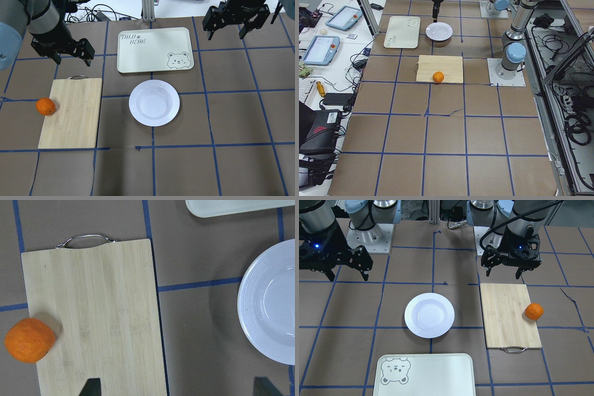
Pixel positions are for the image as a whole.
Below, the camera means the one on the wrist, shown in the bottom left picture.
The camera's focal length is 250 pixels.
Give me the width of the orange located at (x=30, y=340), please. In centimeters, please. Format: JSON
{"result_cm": 7.1}
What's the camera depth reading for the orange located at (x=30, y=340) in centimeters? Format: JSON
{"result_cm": 41.6}
